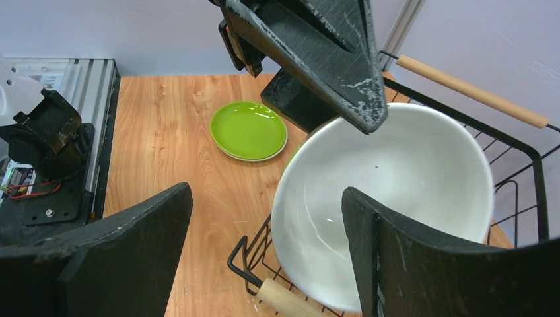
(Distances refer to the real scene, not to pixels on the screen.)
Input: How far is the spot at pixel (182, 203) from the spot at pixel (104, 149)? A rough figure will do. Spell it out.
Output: forty-seven centimetres
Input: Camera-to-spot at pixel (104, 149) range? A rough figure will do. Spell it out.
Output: fifty-two centimetres
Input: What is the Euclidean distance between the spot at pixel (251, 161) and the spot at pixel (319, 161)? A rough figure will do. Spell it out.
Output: forty centimetres
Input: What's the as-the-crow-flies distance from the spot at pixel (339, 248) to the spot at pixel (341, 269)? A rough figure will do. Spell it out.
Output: one centimetre
